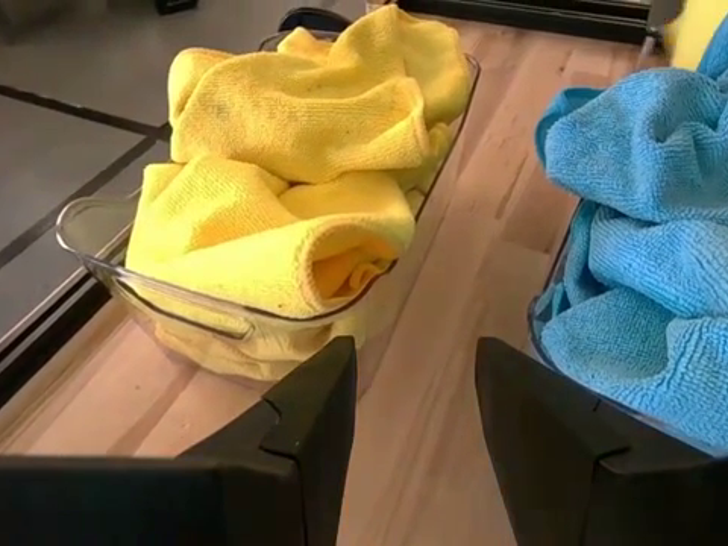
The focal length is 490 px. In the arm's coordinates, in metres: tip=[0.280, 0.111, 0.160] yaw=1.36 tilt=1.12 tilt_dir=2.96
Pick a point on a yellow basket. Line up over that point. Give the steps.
Yellow basket: pixel (147, 281)
Going straight down, the gripper lands: below the image
Error right in the image ≈ -0.117 m
Error up in the image ≈ 0.088 m
Image right, in the arm's axes = (cos(yaw), sin(yaw)) = (cos(1.36), sin(1.36)) = (0.209, 0.978)
Image up, in the arm's axes = (-sin(yaw), cos(yaw)) = (-0.978, 0.209)
Move = error right * image right + error up * image up = -0.117 * (0.209, 0.978) + 0.088 * (-0.978, 0.209) = (-0.111, -0.096) m
Target = tip + move = (0.280, 0.111) + (-0.111, -0.096) = (0.169, 0.015) m
Distance to move = sqrt((-0.111)^2 + (-0.096)^2) = 0.147 m
Lined up to begin with (within 0.02 m)? 0.147 >= 0.02, so no
